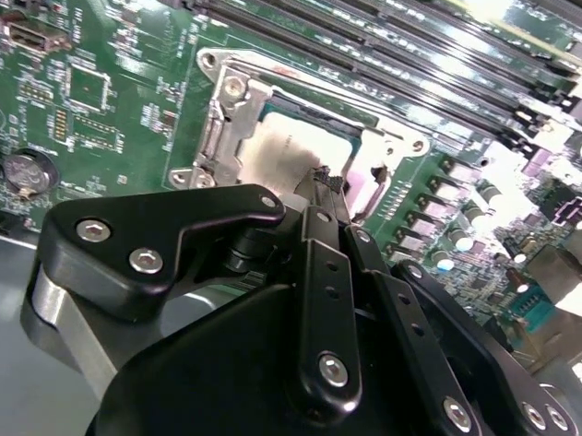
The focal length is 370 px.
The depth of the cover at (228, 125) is 0.150 m.
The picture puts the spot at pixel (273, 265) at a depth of 0.110 m.
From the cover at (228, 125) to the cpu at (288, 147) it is 0.026 m.
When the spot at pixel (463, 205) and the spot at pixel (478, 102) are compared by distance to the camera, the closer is the spot at pixel (478, 102).
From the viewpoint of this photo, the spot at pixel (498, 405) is 0.083 m away.
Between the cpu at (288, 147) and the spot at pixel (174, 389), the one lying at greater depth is the cpu at (288, 147).
